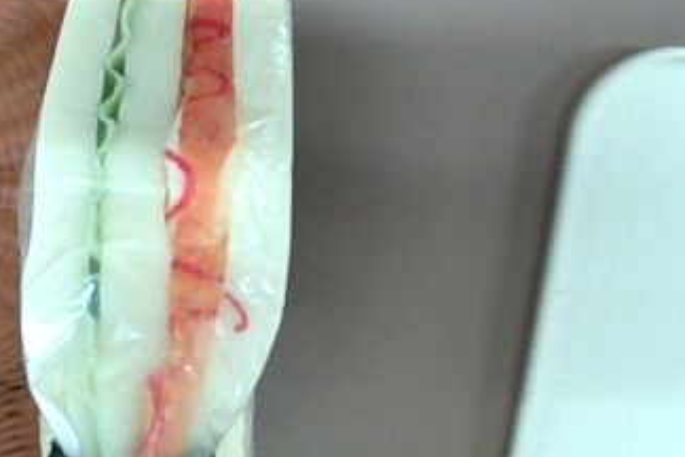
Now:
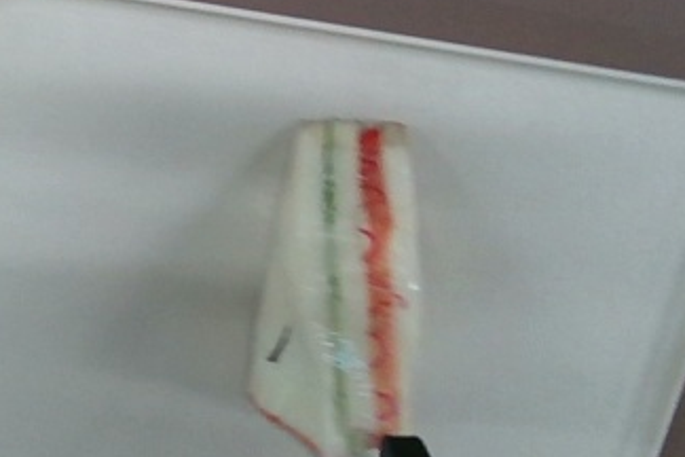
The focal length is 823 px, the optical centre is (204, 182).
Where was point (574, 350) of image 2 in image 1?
out of view
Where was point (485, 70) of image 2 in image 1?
out of view
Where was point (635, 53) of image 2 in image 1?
out of view
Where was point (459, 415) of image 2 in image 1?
out of view
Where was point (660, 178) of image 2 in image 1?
out of view
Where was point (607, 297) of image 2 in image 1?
out of view
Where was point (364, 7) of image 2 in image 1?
out of view
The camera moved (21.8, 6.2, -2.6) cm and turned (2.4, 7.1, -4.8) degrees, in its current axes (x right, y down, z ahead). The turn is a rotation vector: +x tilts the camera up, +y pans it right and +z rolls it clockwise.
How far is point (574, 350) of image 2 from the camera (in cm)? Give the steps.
In image 1: out of view, so can't triangulate
Depth by eye ≈ 40.9 cm
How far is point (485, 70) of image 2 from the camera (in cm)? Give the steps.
In image 1: out of view, so can't triangulate
Depth by eye ≈ 36.9 cm
